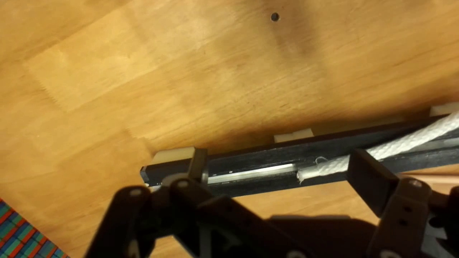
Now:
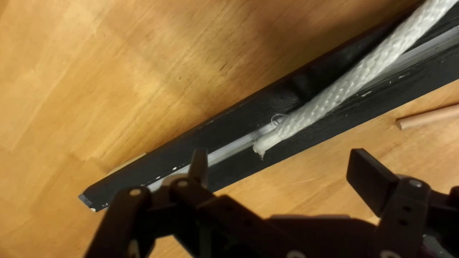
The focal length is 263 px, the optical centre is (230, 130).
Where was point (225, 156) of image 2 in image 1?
[268, 174]
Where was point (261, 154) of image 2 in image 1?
[301, 181]
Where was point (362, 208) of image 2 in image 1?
hidden
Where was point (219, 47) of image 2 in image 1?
[288, 91]
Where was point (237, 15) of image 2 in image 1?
[310, 76]
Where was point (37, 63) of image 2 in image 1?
[134, 52]
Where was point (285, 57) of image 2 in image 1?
[328, 113]
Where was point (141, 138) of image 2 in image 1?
[194, 135]
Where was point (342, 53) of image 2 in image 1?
[376, 133]
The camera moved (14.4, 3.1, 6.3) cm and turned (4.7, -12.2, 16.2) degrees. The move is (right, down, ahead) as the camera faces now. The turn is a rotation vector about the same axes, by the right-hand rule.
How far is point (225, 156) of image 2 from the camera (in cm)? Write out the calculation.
In image 1: (268, 174)
Lens distortion: small
Corrected for the turn = (268, 174) rotated by (-4.7, 12.2, -16.2) degrees = (343, 178)
Disparity in x = 343 − 225 = 118 px
Pixels from centre = 343 − 230 = 113 px
Depth = (focal length × move right − pixels from centre × move ahead) ÷ disparity = (263 × 14.4 − 113 × 6.3) ÷ 118 = (3787.2 − 711.9) ÷ 118 = 3075.3 ÷ 118 = 26.1 cm
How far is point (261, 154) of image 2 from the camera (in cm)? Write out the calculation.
In image 1: (301, 181)
Lens distortion: small
Corrected for the turn = (301, 181) rotated by (-4.7, 12.2, -16.2) degrees = (383, 176)
Disparity in x = 383 − 261 = 122 px
Pixels from centre = 383 − 230 = 153 px
Depth = (focal length × move right − pixels from centre × move ahead) ÷ disparity = (263 × 14.4 − 153 × 6.3) ÷ 122 = (3787.2 − 963.9) ÷ 122 = 2823.3 ÷ 122 = 23.1 cm
